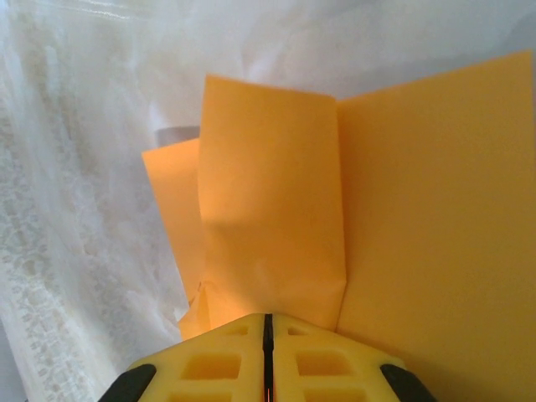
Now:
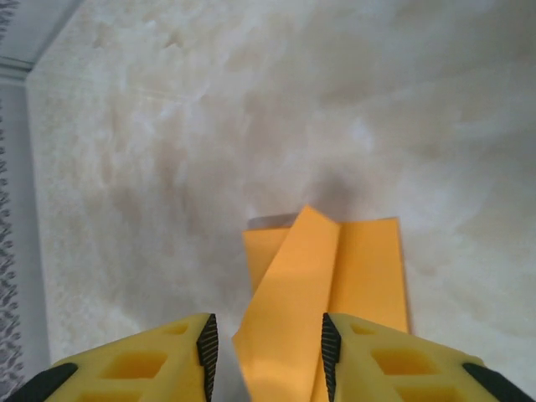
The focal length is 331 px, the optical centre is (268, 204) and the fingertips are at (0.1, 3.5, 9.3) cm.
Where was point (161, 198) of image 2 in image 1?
[42, 121]
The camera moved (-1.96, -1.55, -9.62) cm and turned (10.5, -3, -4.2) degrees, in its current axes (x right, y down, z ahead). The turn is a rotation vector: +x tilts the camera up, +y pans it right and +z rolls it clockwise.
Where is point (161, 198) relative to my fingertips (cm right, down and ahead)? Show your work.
In image 1: (42, 121)
Lens distortion: small
Corrected for the turn = (42, 121) rotated by (-10.5, 3, 4.2) degrees = (77, 170)
Shift in x = 77 − 161 = -84 px
Pixels from centre = 77 − 268 = -191 px
Depth = (focal length × move right − pixels from centre × move ahead) ÷ shift = (331 × (-1.96) − (-191) × (-9.62)) ÷ (-84) = (-648.76 − 1837.42) ÷ (-84) = -2486.18 ÷ (-84) = 29.6 cm
Right of the camera = (x − centre x) × depth ÷ focal length = (161 − 268) × 29.6 ÷ 331 = -9.6 cm
Down from the camera = (y − centre y) × depth ÷ focal length = (198 − 204) × 29.6 ÷ 331 = -0.5 cm
From the fingertips = (right, down, depth) − fingertips = (-9.6, -0.5, 29.6) − (0.1, 3.5, 9.3) = (-9.7, -4.0, 20.3) cm
Between the fingers? no
